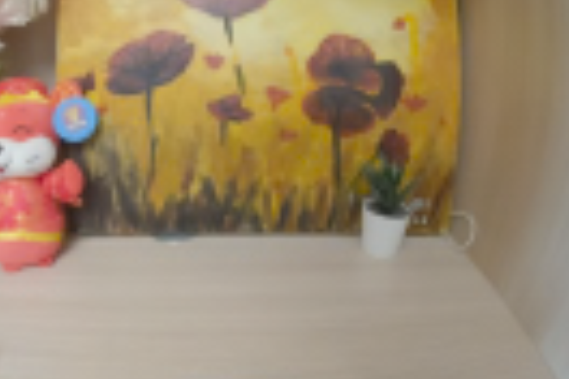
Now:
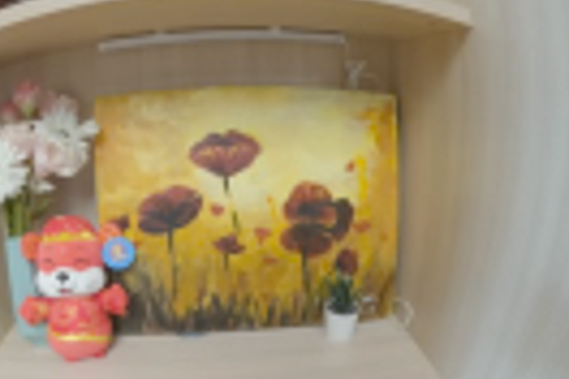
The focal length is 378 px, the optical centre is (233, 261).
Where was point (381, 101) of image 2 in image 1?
out of view
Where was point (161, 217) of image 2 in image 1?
[137, 71]
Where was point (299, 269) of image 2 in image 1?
[328, 150]
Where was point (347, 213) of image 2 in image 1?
[394, 81]
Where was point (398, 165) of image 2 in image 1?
[458, 38]
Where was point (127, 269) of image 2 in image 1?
[86, 141]
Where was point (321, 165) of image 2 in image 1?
[359, 16]
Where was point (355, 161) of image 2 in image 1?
[405, 18]
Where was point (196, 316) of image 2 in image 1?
[179, 210]
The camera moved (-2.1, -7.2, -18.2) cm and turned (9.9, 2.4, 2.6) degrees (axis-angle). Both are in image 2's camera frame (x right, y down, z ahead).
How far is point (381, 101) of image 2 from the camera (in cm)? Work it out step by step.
Same point in image 1: out of view, so can't triangulate
Depth ≈ 55.9 cm
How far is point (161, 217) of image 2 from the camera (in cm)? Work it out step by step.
Same point in image 1: (137, 71)
Lens distortion: too large to triangulate
Depth ≈ 59.3 cm
